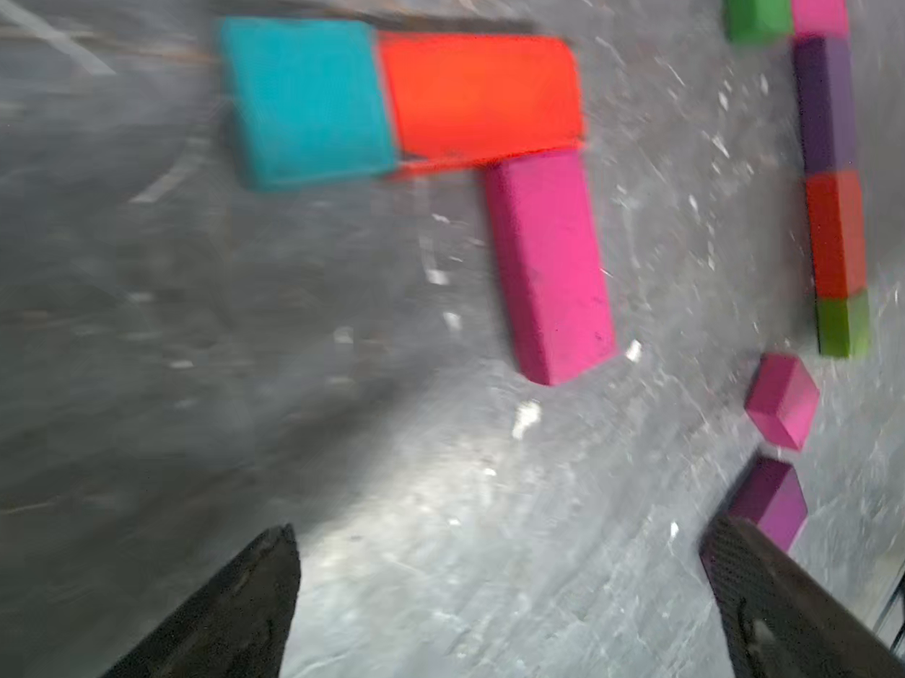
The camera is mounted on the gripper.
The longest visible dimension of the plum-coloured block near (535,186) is 6.1 cm.
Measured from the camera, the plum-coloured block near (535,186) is 13.5 cm away.
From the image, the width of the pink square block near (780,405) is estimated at 3.2 cm.
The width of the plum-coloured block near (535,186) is 3.1 cm.
